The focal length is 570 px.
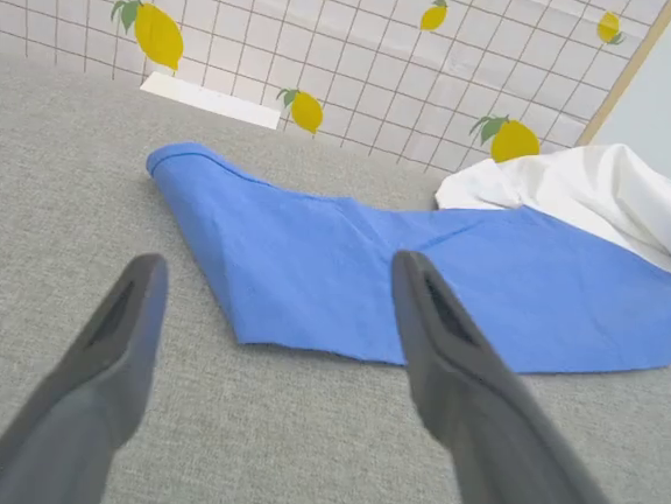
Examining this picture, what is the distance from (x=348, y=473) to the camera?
22.0cm

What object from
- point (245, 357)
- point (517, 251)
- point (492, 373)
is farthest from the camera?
point (517, 251)

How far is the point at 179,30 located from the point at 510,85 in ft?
1.70

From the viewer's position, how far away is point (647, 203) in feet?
1.37

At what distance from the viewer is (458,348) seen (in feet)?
0.37

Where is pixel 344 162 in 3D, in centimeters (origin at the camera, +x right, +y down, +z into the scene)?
(0.6, -6.6, 42.3)

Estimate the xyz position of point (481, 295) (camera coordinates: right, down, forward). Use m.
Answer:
(0.079, 0.023, 0.330)

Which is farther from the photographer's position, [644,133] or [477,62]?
[644,133]

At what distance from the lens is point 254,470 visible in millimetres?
208

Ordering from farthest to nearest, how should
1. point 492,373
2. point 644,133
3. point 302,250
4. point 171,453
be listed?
1. point 644,133
2. point 302,250
3. point 171,453
4. point 492,373

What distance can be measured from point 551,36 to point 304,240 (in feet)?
2.33

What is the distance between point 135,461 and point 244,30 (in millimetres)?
792

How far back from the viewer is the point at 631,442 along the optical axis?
0.28 m

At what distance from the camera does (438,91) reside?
0.92 m

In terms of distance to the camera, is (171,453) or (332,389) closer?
(171,453)

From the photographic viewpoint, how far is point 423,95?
921mm

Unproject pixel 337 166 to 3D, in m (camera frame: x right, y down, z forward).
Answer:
(0.001, -0.062, 0.416)

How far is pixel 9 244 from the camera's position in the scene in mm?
251

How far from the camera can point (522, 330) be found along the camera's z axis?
31.6cm

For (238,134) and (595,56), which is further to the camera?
(595,56)

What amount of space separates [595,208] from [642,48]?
56.9 cm

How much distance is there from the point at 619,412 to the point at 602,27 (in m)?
0.72

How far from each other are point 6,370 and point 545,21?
2.805 feet
